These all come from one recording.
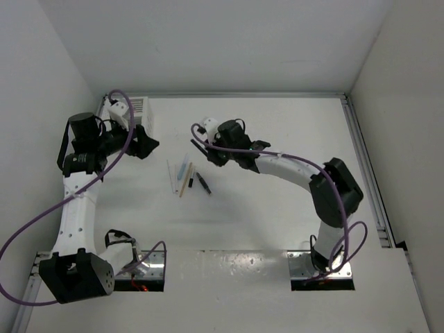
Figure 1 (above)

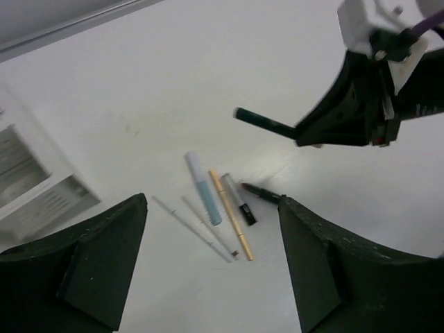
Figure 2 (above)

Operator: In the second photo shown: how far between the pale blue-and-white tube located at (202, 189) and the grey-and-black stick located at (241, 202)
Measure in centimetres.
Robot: About 6.4 centimetres.
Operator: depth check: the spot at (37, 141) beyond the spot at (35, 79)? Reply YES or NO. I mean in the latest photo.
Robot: NO
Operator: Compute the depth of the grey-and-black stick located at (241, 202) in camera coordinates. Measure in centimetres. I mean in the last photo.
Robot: The grey-and-black stick located at (241, 202) sits about 43.1 centimetres away.
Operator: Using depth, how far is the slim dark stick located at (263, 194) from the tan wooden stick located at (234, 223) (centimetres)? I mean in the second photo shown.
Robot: ~6.6 centimetres
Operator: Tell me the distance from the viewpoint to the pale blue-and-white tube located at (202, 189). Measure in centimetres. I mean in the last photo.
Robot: 43.2 centimetres from the camera.
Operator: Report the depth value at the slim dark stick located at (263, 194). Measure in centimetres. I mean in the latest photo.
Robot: Approximately 43.4 centimetres.
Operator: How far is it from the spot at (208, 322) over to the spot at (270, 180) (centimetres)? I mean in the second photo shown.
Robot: Just about 23.0 centimetres.
